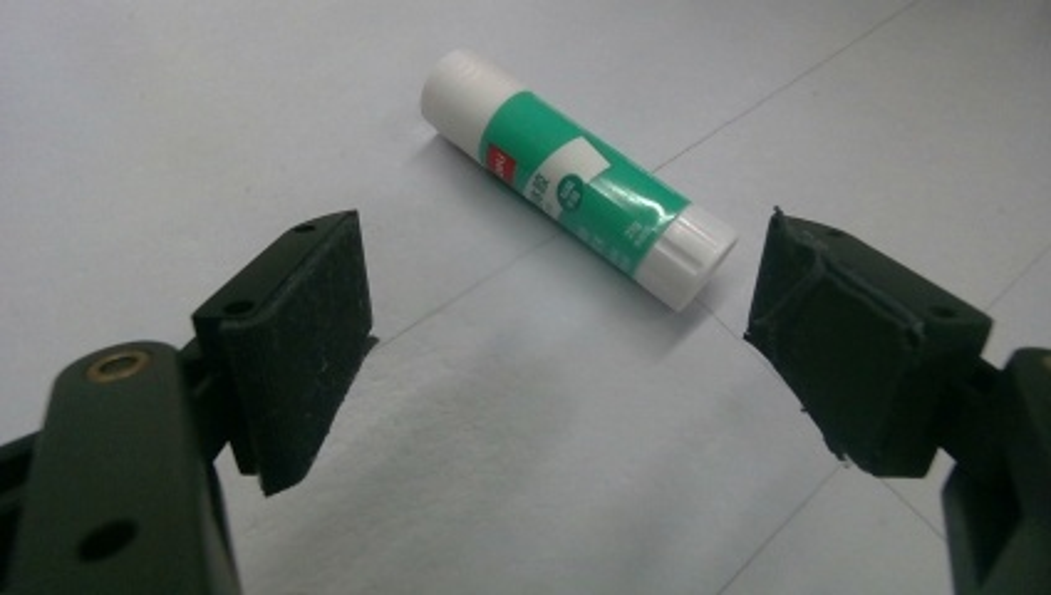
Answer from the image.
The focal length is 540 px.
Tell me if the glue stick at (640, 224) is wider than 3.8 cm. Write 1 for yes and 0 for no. 0
